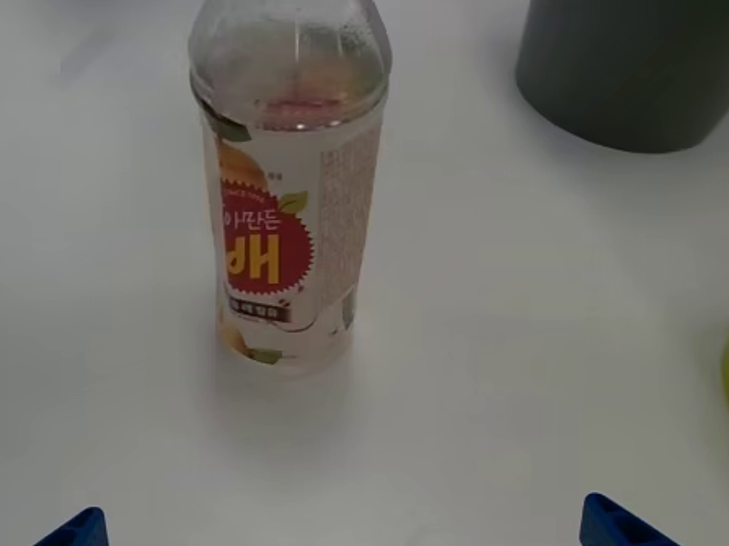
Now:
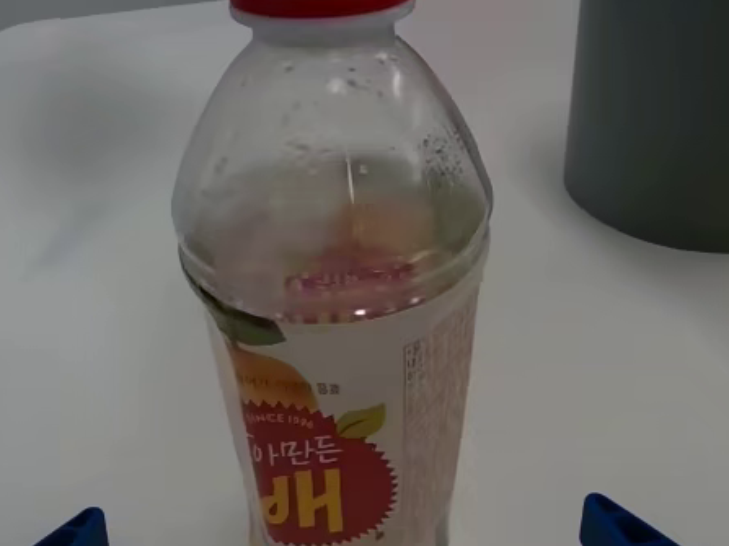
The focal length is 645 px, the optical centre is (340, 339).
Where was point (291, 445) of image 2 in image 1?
[249, 214]
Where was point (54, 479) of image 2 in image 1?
[71, 250]
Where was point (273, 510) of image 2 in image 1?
[233, 263]
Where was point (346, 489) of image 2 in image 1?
[282, 251]
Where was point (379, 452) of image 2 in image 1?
[303, 225]
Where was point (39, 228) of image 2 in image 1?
[54, 50]
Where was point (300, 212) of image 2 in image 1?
[267, 60]
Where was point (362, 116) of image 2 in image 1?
[310, 5]
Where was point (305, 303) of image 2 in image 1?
[266, 117]
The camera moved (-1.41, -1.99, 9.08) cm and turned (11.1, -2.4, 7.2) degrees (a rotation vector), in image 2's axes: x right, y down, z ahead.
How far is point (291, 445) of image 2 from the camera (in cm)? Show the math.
Same point in image 1: (249, 214)
Lens distortion: small
Without the rotation = (249, 214) rotated by (-11.1, 2.4, -7.2) degrees = (271, 351)
Disparity in y = 351 - 445 = -94 px
Pixels from centre = 351 - 339 = 12 px
Depth = (focal length · move down - pixels from centre · move ahead) / disparity = (645 · (-1.99) - 12 · 9.08) / (-94) = (-1283.55 - 108.96) / (-94) = -1392.51 / (-94) = 14.8 cm
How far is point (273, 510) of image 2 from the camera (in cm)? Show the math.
Same point in image 1: (233, 263)
Lens distortion: small
Without the rotation = (233, 263) rotated by (-11.1, 2.4, -7.2) degrees = (260, 400)
Disparity in y = 400 - 510 = -110 px
Pixels from centre = 400 - 339 = 61 px
Depth = (focal length · move down - pixels from centre · move ahead) / disparity = (645 · (-1.99) - 61 · 9.08) / (-110) = (-1283.55 - 553.88) / (-110) = -1837.43 / (-110) = 16.7 cm
